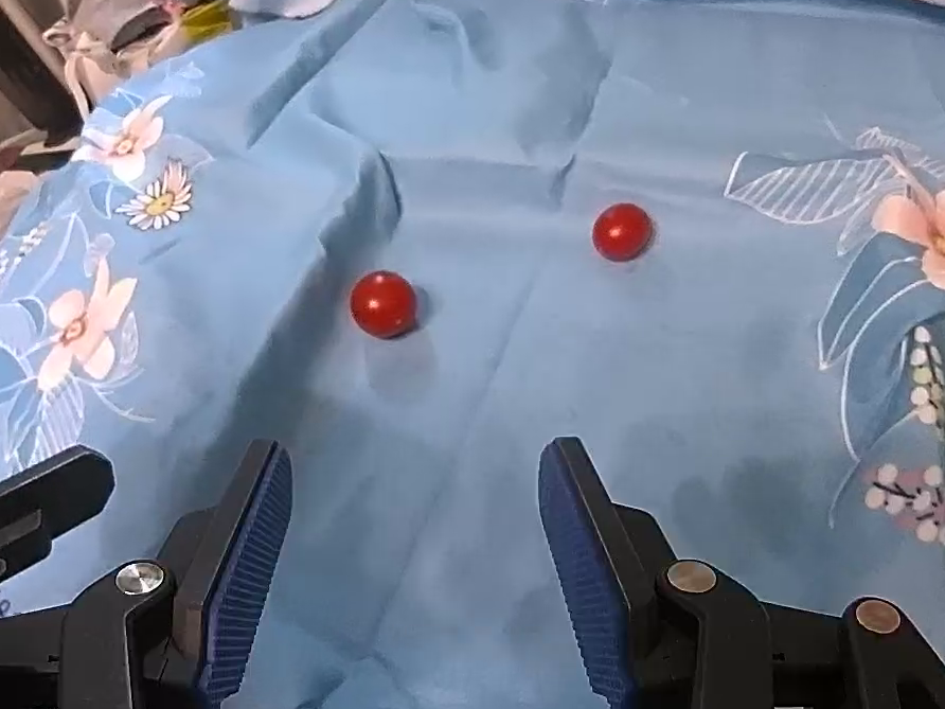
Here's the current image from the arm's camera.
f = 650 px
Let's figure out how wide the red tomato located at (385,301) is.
Approximately 31 mm.
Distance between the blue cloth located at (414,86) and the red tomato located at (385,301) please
approx 215 mm
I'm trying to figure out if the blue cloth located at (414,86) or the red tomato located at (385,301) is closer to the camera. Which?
The closer one is the red tomato.
